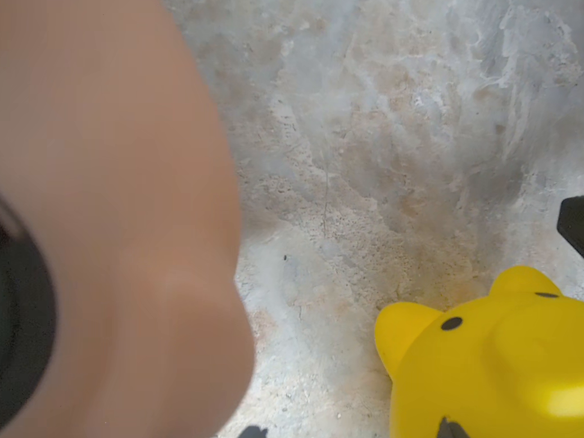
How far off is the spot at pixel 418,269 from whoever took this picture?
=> 6.3in
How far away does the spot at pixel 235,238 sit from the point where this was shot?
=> 5.5in
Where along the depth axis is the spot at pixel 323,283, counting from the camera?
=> 6.0in
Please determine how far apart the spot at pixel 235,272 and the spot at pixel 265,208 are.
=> 1.0in
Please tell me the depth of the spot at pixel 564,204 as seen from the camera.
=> 5.5in
